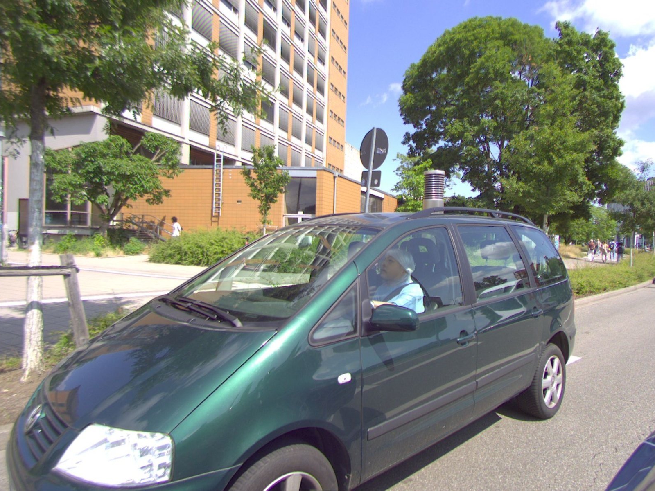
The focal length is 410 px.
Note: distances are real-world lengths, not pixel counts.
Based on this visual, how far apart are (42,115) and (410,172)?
20.1 meters

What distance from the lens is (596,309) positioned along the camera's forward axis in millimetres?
9471

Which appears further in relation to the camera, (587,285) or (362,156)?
(587,285)

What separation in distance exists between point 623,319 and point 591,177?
2782 centimetres

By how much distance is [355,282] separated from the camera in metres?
3.82

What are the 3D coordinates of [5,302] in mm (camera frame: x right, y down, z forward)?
(-5674, 965, 7203)

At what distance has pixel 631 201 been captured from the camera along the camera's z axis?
1861cm

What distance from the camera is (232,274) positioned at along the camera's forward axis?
322 cm

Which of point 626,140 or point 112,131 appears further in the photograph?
point 626,140

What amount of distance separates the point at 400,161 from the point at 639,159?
182ft

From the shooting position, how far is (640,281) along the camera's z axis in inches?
605

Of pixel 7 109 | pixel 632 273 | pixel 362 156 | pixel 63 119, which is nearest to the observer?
pixel 7 109

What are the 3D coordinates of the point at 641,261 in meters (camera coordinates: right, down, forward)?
(16.32, 0.81, 21.05)

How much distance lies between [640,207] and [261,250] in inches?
855

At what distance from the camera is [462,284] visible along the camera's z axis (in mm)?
3846

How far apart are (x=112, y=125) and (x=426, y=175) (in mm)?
15504

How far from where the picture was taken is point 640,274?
16674 millimetres

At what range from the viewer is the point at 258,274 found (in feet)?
10.9

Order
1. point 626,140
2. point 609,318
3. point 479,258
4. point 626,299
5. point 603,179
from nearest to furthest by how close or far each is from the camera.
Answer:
point 479,258, point 609,318, point 626,299, point 626,140, point 603,179

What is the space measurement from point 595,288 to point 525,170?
4240 millimetres

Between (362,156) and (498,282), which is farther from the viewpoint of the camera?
(362,156)

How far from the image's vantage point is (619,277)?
14.1m

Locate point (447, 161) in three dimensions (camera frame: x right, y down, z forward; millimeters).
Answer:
(9770, -6598, 33027)
